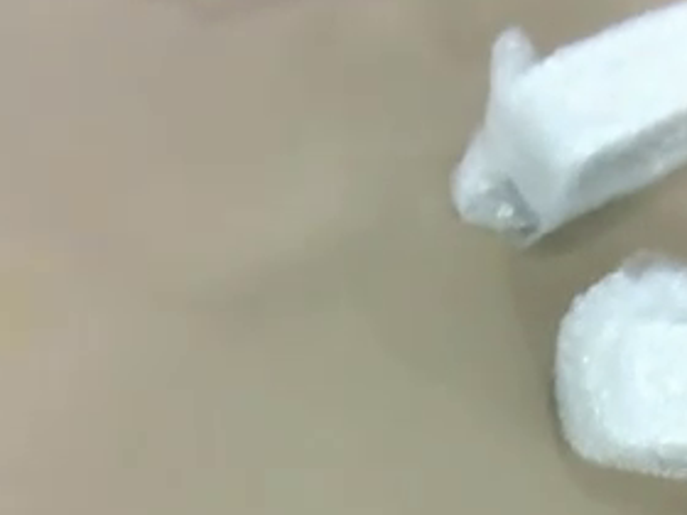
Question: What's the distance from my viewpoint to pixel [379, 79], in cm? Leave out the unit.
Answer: 48.0

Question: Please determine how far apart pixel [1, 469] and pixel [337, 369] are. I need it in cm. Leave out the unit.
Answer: 16.8

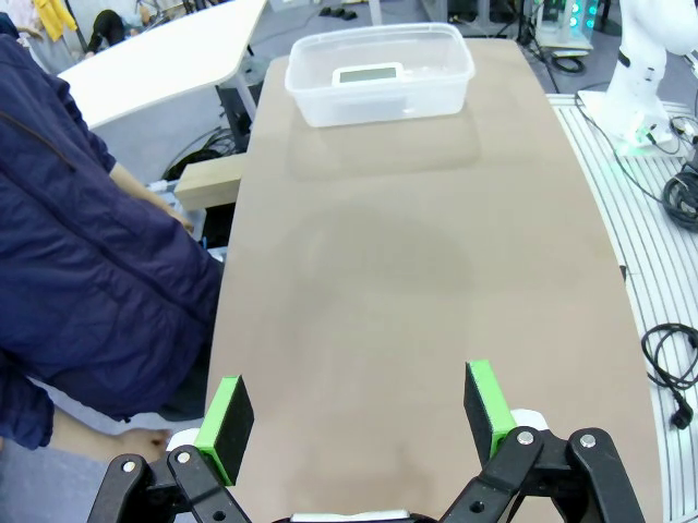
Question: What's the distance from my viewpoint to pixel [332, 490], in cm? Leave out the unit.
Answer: 41.5

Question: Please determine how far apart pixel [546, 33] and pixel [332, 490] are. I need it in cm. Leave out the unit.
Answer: 302.6

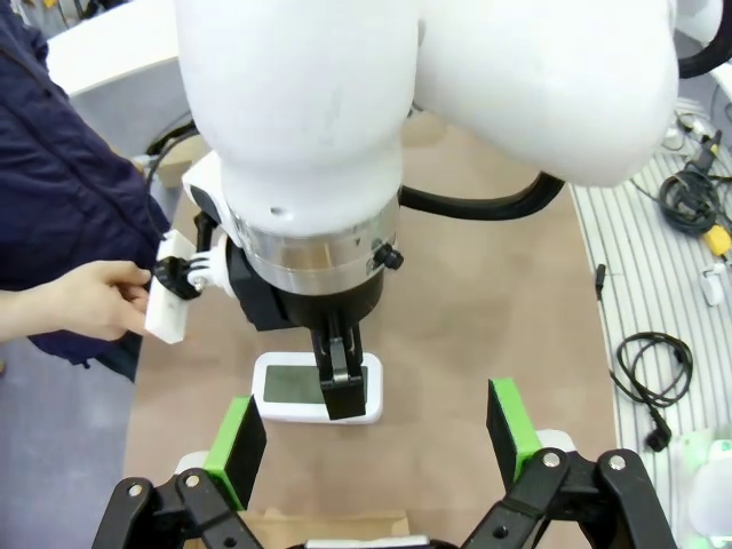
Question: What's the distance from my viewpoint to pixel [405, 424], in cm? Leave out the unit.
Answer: 43.2

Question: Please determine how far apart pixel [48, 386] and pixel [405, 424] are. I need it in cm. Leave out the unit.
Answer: 190.8

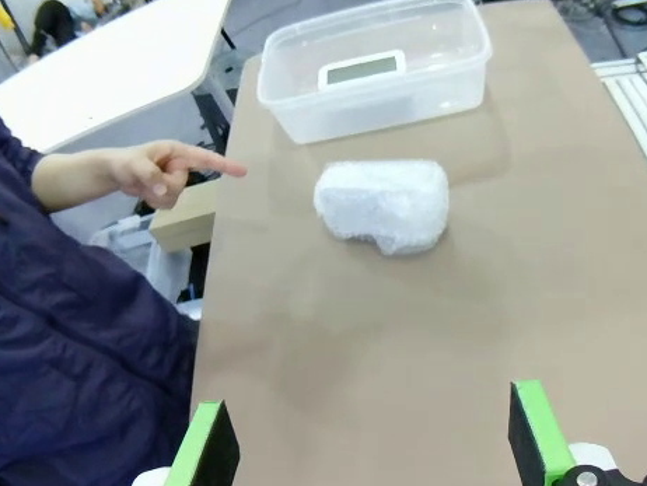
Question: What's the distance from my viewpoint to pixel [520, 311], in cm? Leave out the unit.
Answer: 50.7

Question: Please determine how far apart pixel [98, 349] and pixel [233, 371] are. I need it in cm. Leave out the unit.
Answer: 18.2

